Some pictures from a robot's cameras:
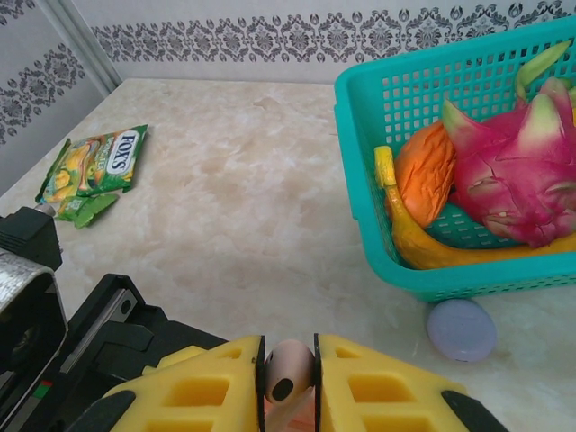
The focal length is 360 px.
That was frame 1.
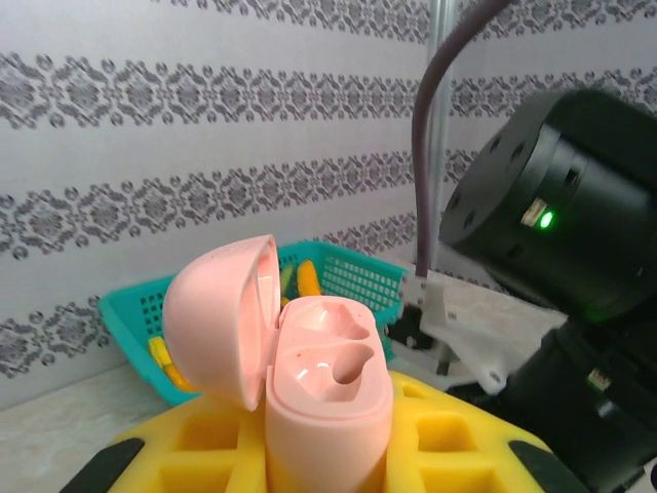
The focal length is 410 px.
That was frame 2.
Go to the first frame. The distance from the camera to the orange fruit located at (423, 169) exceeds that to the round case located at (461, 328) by 0.05 meters.
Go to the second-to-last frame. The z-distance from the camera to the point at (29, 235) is 0.16 meters.
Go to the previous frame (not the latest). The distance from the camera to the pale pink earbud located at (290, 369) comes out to 0.08 meters.
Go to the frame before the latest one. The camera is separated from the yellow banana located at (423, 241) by 0.29 meters.
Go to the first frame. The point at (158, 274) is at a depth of 0.40 meters.
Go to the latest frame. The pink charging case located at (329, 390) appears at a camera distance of 0.07 meters.
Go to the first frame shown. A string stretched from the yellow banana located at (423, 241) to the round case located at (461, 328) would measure 0.07 meters.
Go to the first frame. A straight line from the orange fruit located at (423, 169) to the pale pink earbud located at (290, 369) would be 0.28 meters long.
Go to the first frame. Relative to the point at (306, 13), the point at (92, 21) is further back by 0.17 meters.
